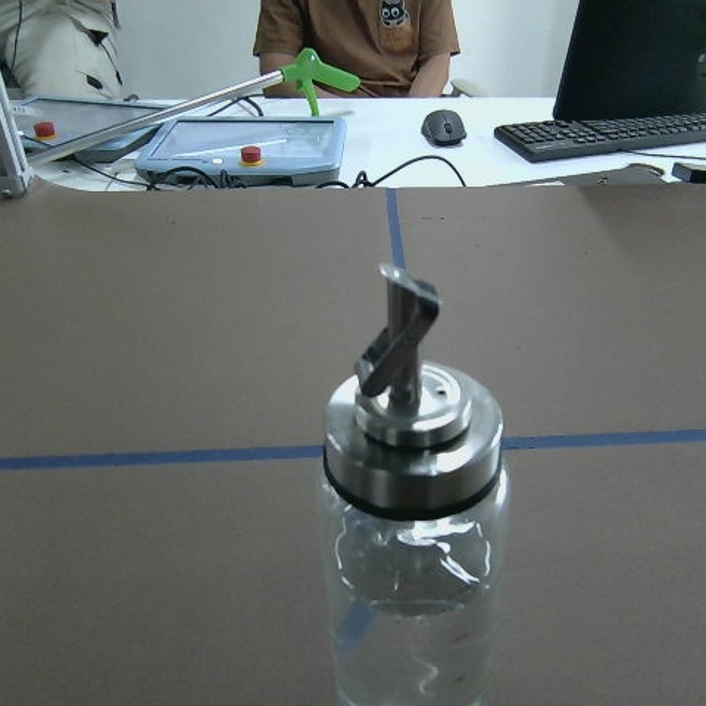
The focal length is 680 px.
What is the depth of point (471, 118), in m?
1.258
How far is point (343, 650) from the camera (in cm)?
22.9
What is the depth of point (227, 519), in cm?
37.0
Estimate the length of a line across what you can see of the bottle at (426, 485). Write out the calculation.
Physical size ≈ 5.6 cm
Endpoints: (318, 485), (508, 485)
Apparent size = 508 − 318 = 190 px
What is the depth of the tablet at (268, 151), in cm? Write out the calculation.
Physical size ≈ 29.5 cm
Endpoints: (141, 151), (341, 151)
Apparent size = 341 − 141 = 200 px
Depth = focal length × physical size / apparent size = 680 × 29.5 / 200 = 100.3 cm
